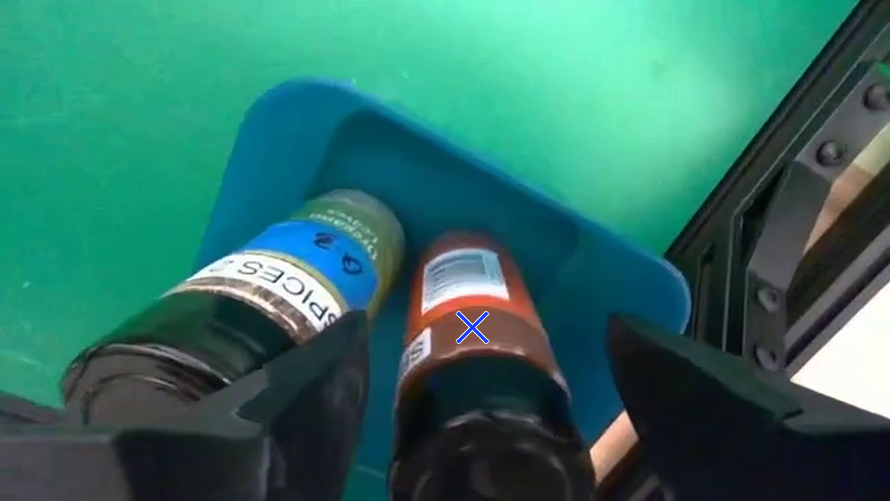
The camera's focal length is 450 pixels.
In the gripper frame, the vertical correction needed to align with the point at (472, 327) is 0.3 inches up.
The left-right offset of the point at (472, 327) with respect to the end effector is 0.2 inches left.
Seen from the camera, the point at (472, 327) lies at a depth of 3.7 inches.
